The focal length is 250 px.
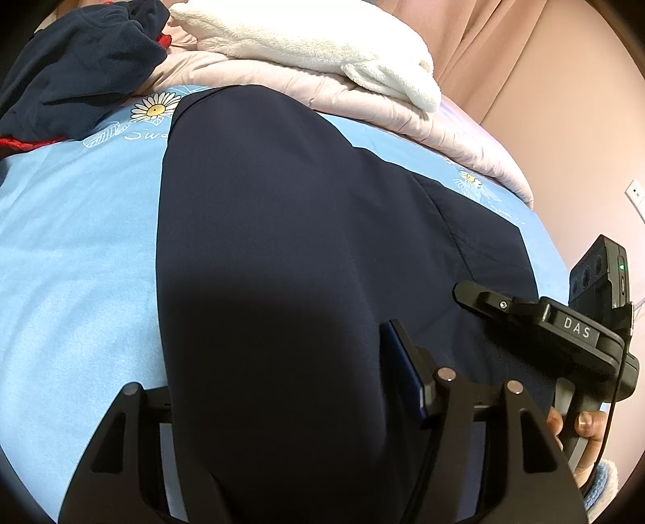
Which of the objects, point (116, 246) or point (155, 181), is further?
point (155, 181)

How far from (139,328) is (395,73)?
1.562 feet

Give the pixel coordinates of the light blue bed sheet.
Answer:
[76,257]

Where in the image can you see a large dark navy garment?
(282, 249)

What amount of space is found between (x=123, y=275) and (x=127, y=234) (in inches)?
1.36

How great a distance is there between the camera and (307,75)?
12.70 inches

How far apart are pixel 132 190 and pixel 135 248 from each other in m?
0.065

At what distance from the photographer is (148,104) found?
23.1 centimetres

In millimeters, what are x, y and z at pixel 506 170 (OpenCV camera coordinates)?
(515, -253, 505)

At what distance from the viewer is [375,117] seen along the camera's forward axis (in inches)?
15.20

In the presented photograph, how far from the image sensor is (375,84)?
1.145 ft

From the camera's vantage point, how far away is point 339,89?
345mm

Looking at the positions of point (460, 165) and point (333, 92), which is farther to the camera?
point (460, 165)

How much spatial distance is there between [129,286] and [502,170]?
30.43 inches

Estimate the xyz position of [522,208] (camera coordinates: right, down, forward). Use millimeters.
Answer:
(538, -141, 482)

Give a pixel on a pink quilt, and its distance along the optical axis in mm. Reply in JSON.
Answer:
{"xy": [362, 104], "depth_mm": 365}

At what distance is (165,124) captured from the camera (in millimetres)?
222

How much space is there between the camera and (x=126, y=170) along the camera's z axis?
0.166 m

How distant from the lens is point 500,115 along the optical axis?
2.901 feet

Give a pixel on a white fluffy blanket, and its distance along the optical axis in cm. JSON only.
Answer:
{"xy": [314, 53], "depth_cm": 29.0}

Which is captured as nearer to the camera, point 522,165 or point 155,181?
point 155,181
